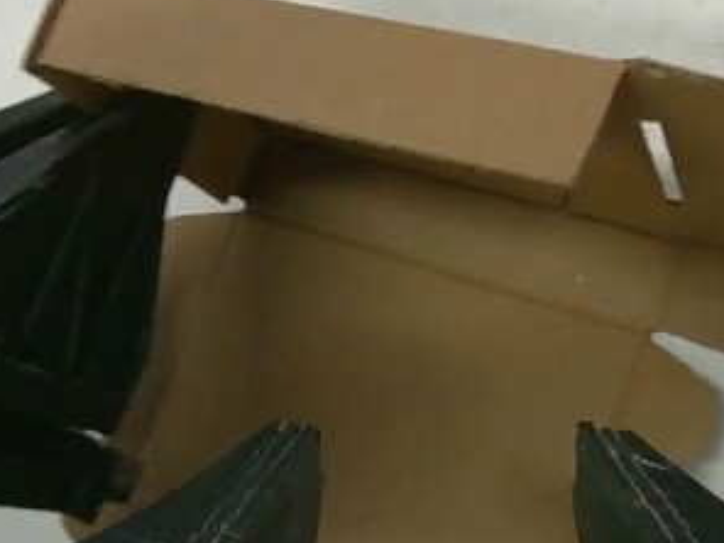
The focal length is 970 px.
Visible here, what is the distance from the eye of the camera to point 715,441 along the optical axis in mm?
214

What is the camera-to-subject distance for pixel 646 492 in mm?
107

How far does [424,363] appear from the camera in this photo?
249mm

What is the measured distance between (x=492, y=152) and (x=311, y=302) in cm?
11.8

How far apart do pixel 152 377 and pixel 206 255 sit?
38 mm

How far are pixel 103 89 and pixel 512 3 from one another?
105 mm

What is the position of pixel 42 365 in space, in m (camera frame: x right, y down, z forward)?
(-0.067, 0.020, 0.209)

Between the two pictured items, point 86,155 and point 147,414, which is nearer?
point 86,155

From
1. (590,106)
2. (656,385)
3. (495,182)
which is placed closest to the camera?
(590,106)

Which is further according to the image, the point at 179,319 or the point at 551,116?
the point at 179,319

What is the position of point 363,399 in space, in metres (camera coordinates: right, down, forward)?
(0.001, 0.034, 0.253)

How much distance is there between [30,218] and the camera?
0.203m

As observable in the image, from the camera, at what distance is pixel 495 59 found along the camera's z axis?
16.0cm

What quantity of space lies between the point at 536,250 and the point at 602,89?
0.305 feet

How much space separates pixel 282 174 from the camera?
28.0 centimetres

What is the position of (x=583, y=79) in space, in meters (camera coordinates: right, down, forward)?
(0.035, -0.031, 0.152)

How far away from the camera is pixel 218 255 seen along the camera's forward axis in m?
0.285

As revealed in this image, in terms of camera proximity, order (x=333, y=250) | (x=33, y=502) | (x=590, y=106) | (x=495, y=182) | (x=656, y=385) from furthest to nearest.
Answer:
(x=333, y=250) > (x=495, y=182) > (x=656, y=385) > (x=33, y=502) > (x=590, y=106)

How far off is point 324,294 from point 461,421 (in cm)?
5.2

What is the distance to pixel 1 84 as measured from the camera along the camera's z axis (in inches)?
14.09

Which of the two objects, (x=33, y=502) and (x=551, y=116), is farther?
(x=33, y=502)

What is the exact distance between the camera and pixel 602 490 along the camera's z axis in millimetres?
124

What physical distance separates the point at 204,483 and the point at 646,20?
6.60 inches
